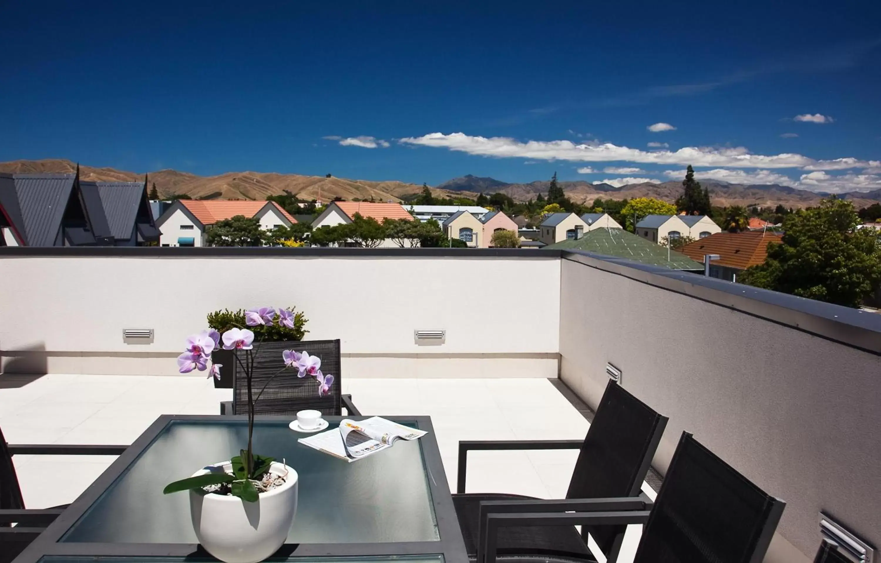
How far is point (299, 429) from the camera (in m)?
2.111
